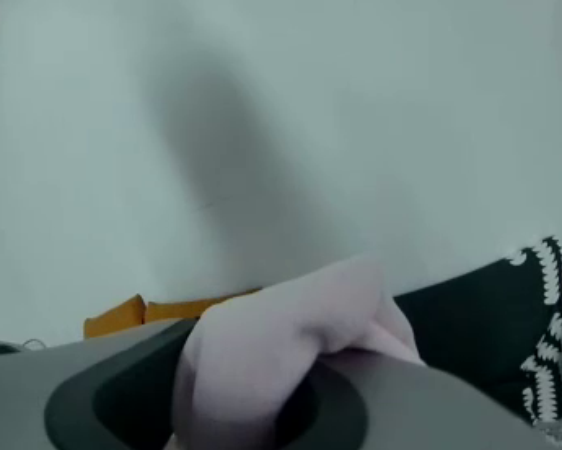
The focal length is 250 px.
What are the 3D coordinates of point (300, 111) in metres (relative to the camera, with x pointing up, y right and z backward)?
(0.252, 0.051, -0.530)

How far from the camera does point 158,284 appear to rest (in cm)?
75.6

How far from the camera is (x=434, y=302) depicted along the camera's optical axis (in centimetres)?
62.6

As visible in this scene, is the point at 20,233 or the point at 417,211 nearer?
the point at 417,211

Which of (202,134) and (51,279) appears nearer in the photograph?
(202,134)

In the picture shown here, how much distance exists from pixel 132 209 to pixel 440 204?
837 mm

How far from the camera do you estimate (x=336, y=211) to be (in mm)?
612

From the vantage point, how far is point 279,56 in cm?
48.2

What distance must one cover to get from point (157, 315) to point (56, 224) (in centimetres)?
56.4

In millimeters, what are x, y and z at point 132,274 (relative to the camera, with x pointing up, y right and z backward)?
(-186, -509, -756)

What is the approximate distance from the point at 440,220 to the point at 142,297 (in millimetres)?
941

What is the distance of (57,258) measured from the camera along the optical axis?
30.89 inches

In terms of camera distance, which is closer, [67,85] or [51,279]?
[67,85]

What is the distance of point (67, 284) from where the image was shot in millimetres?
828

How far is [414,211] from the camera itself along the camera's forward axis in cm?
58.0

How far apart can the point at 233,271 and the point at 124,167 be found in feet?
1.490

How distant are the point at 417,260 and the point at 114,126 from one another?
0.907 metres

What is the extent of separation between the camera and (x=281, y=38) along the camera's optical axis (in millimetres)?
464

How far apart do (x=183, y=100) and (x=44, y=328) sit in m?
1.548

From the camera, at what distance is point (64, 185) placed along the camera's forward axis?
2.157ft

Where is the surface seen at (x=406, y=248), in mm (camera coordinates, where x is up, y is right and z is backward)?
(-61, 315, -618)
